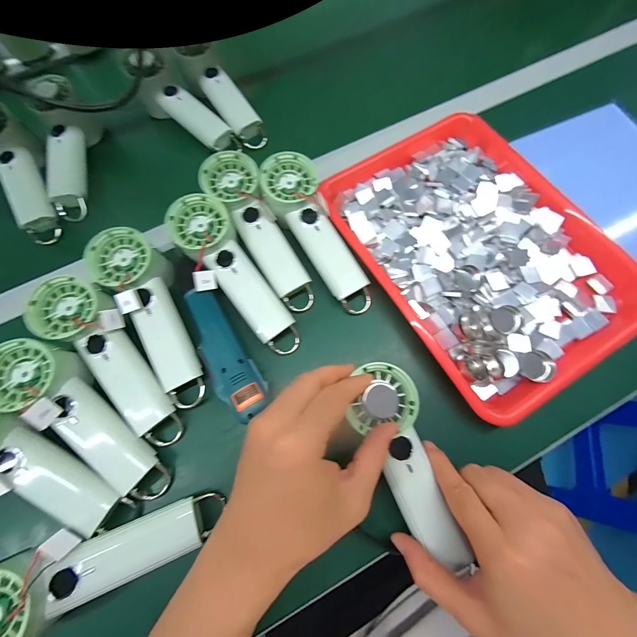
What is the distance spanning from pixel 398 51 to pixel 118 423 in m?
1.56

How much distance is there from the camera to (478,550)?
0.19m

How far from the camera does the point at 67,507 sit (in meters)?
0.25

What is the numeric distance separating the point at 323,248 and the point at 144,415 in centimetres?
24.8

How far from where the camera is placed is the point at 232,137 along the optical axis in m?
0.41

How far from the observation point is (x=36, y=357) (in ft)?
0.87

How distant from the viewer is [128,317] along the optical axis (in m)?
0.30

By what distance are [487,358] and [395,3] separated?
1.42 metres

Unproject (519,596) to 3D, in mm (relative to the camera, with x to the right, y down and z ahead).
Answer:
(122, 168, 173)

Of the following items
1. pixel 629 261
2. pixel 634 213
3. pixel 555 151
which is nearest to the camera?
pixel 629 261

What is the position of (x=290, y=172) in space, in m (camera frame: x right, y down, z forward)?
(-0.031, -0.165, 0.325)

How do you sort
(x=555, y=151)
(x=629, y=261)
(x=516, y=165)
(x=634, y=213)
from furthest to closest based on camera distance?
1. (x=555, y=151)
2. (x=634, y=213)
3. (x=516, y=165)
4. (x=629, y=261)

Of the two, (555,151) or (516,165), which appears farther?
(555,151)

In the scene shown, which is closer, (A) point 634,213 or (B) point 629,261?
(B) point 629,261

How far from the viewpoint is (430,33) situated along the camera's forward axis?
1.12m

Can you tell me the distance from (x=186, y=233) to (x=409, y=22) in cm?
138.9

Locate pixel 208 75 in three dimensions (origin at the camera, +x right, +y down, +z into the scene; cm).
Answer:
(-15.5, -34.3, 40.4)

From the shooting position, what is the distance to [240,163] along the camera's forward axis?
32.9 centimetres

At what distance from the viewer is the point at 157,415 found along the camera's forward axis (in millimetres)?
276

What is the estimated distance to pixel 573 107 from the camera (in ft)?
1.63

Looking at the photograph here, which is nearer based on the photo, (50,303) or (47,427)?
(47,427)

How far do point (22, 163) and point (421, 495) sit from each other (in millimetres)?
609

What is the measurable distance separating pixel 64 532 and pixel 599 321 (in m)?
0.55
